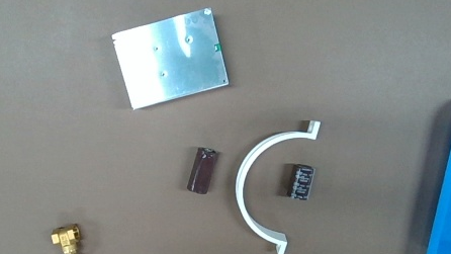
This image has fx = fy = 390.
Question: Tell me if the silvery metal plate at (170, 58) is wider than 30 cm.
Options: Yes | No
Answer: No

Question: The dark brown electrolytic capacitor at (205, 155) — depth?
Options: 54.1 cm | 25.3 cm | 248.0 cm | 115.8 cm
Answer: 54.1 cm

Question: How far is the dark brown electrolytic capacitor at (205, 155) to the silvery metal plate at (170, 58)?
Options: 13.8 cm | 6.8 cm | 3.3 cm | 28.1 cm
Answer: 13.8 cm

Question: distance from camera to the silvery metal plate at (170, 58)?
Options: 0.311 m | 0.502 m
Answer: 0.502 m

